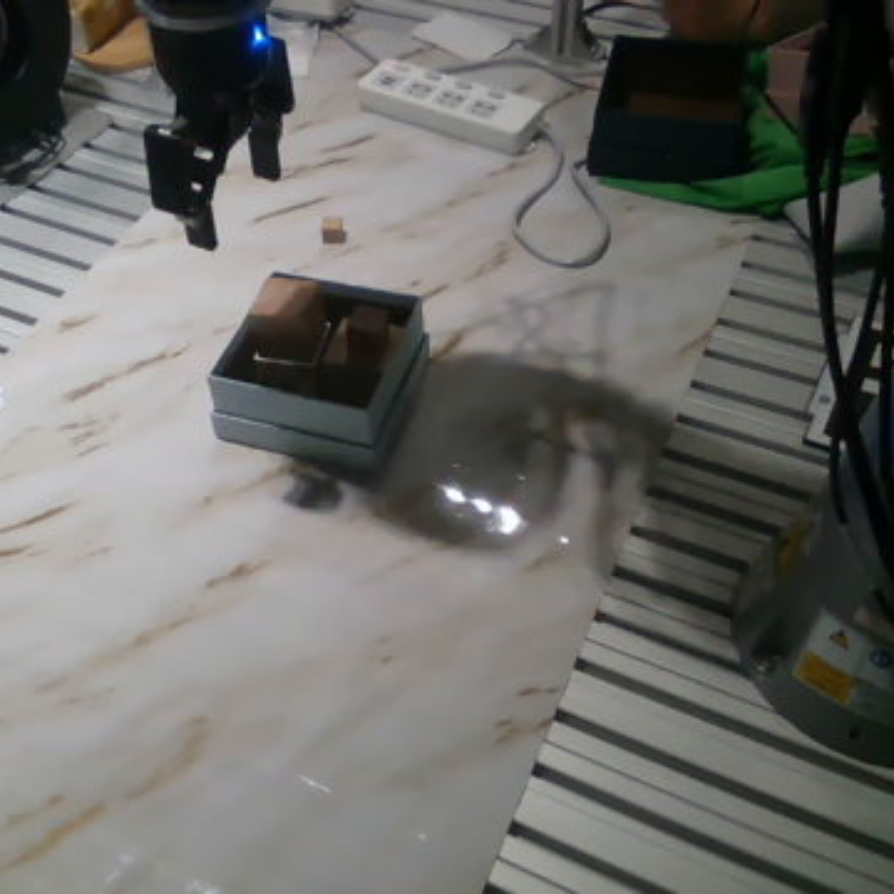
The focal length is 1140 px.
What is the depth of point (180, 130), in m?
0.738
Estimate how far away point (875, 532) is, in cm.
68.2
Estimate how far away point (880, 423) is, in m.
0.693
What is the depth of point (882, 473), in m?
0.684
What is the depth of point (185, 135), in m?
0.732
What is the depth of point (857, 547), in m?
0.693
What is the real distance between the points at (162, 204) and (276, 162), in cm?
12.2
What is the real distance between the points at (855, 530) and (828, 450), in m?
0.056
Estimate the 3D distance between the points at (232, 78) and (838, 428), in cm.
44.3
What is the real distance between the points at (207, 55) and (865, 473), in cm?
47.9
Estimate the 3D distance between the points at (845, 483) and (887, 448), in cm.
3.2
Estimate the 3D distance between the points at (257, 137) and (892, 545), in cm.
51.8
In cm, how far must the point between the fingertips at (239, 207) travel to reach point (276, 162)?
4.6
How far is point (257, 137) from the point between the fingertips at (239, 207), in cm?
5.4
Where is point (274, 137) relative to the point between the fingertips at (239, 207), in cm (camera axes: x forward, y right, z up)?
-0.3, 2.6, 5.0
